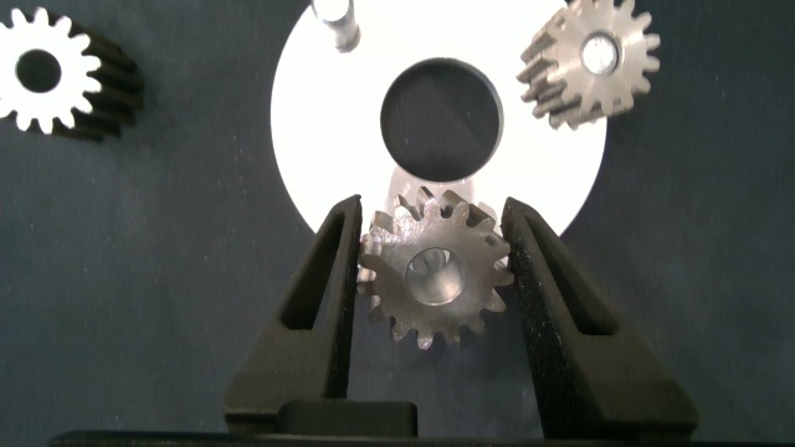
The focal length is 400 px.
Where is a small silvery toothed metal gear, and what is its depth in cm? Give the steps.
Position in the image: (70, 80)
Opposite edges: (62, 134), (75, 24)
Size in pixels = √((75 − 62)² + (134 − 24)²) = 111 px
Real size ≈ 3.9 cm
Depth = focal length × real size / size in pixels = 400 × 3.9 / 111 = 14.1 cm
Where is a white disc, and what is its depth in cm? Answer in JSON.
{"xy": [332, 85], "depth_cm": 16.2}
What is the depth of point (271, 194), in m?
0.171
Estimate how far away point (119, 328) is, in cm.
17.2
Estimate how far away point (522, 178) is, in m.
0.169
